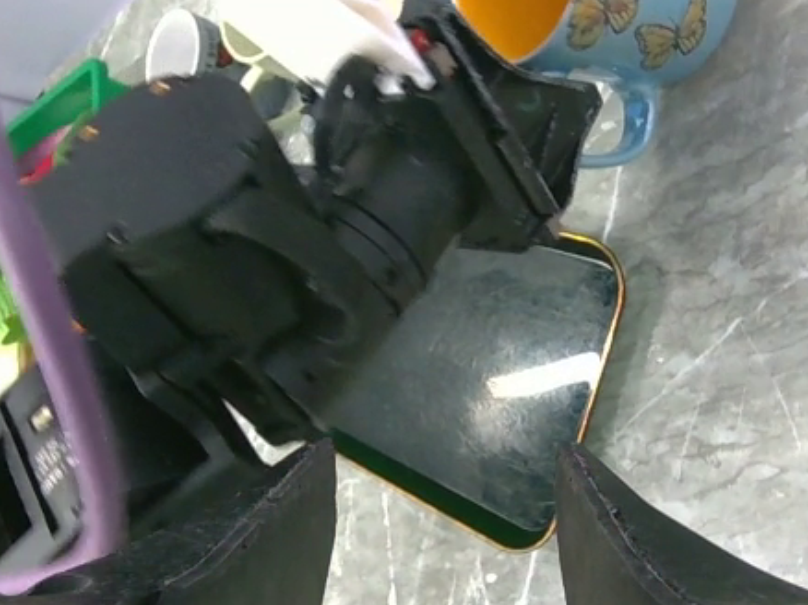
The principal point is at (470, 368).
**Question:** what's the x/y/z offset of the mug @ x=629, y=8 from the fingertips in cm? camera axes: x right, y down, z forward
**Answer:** (7.3, -17.0, 15.4)

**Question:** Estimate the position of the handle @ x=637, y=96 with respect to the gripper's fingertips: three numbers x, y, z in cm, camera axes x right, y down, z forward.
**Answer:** (9.1, -15.7, 22.0)

